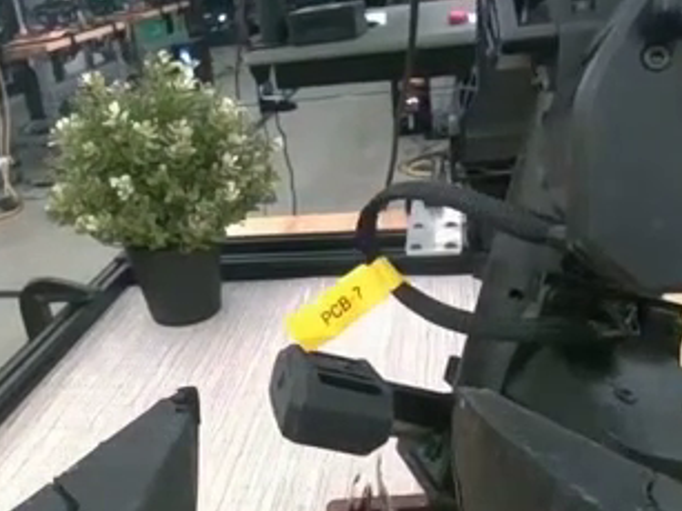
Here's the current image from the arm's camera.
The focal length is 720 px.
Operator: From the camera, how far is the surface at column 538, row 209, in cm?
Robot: About 24.2 centimeters from the camera.
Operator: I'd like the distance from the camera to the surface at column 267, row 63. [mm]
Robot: Around 1174 millimeters.
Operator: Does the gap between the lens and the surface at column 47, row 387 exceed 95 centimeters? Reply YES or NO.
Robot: NO.
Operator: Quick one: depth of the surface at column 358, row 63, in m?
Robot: 1.136 meters, roughly.
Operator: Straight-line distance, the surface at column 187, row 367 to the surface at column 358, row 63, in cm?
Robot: Just about 71.7 centimeters.
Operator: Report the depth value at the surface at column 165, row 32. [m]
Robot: It's about 5.127 meters away.
